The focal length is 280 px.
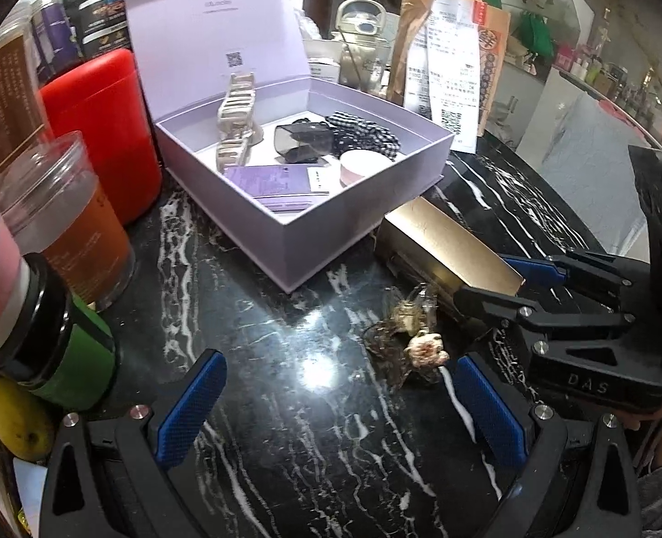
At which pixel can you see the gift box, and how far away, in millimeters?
(294, 246), 156 millimeters

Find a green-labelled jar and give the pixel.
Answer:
(81, 364)

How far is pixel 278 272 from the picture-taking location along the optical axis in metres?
0.174

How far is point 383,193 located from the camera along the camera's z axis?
7.82 inches

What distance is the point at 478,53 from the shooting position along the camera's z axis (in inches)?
10.27

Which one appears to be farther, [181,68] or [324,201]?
[181,68]

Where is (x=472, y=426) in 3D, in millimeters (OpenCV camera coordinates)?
(85, 95, 134)

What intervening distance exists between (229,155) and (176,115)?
0.086 meters

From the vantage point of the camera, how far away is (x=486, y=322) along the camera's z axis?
135 mm

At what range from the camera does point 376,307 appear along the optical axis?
0.182 meters

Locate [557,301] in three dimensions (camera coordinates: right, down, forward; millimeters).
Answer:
(210, 30, 196)

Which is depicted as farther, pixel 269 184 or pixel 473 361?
pixel 269 184

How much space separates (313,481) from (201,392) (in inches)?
3.22

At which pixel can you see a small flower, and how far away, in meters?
(429, 351), 0.132 meters

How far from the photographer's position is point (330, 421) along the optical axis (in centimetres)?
13.5

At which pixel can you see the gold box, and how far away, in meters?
[445,246], 0.168 meters

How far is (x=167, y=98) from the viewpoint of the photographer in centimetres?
21.6

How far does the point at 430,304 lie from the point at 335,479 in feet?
0.363

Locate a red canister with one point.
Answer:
(108,131)

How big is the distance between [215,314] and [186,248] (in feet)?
0.218

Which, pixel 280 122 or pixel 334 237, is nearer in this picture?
pixel 334 237

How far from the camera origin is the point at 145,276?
17.9 cm
